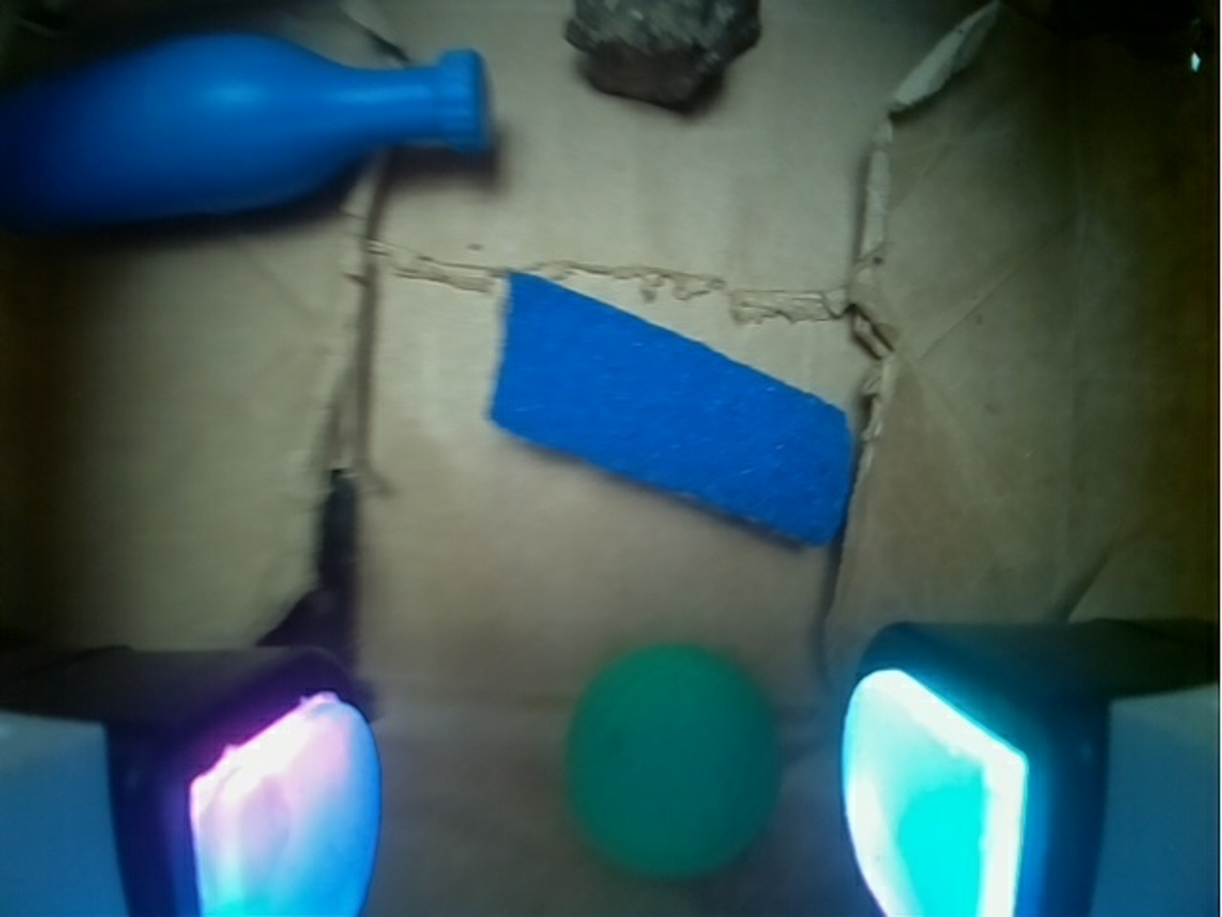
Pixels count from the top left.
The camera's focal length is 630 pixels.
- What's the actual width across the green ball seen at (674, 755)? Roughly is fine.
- 4 centimeters
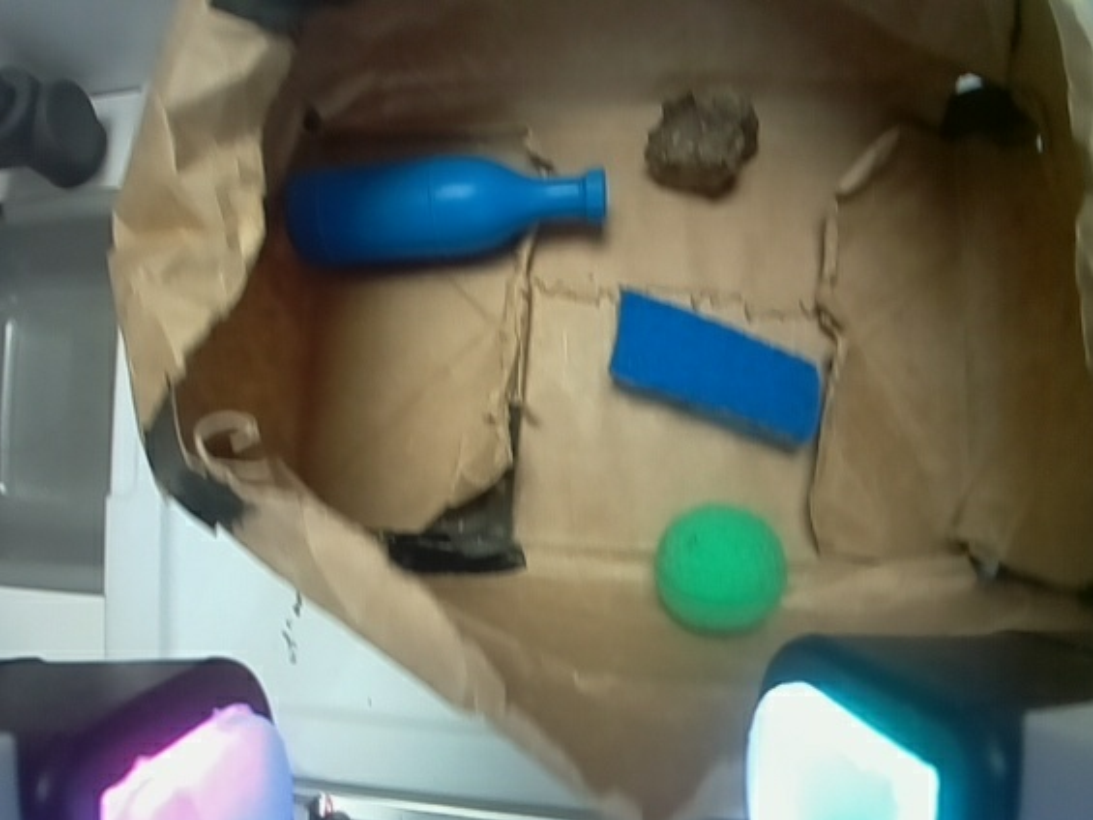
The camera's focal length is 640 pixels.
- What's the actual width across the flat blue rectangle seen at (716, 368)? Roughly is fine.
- 3 centimeters
